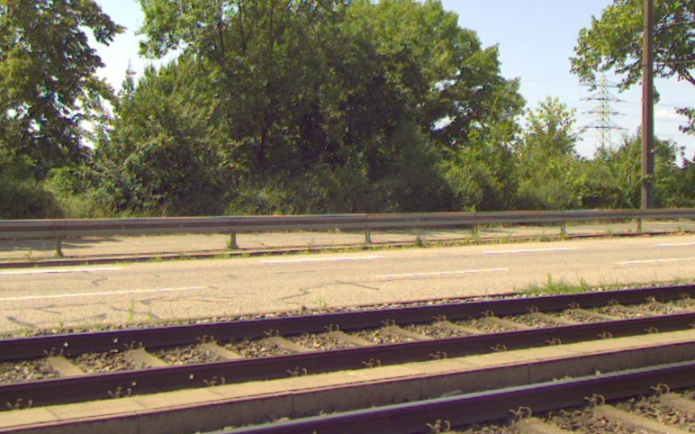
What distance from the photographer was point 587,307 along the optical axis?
33.9 feet

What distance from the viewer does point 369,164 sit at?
31996 mm

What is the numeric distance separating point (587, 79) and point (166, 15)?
2238cm

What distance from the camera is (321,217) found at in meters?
20.9

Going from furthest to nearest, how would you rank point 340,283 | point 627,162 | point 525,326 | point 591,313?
point 627,162 > point 340,283 > point 591,313 > point 525,326

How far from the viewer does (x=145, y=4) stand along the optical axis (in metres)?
30.2

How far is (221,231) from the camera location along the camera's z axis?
21730 millimetres

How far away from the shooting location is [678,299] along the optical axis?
36.5 ft

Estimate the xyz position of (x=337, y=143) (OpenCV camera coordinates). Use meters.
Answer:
(-0.42, -2.60, 32.36)

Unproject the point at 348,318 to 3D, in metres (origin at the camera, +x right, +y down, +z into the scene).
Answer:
(-0.01, 0.93, 8.69)

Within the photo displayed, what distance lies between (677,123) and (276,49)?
20698 millimetres

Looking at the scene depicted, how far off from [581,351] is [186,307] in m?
4.80

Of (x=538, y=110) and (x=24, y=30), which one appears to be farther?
(x=538, y=110)

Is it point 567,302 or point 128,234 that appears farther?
point 128,234

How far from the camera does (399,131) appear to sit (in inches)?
1276

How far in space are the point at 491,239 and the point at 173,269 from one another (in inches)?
410

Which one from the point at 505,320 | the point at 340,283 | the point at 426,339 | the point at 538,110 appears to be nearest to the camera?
the point at 426,339

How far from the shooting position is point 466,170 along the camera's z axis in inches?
1203

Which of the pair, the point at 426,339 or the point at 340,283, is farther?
the point at 340,283

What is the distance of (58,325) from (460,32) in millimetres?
74838

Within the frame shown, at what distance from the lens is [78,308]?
32.8 ft

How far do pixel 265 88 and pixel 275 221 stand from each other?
10.2 meters

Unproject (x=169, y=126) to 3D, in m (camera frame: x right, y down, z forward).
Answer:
(-4.73, -2.30, 23.10)
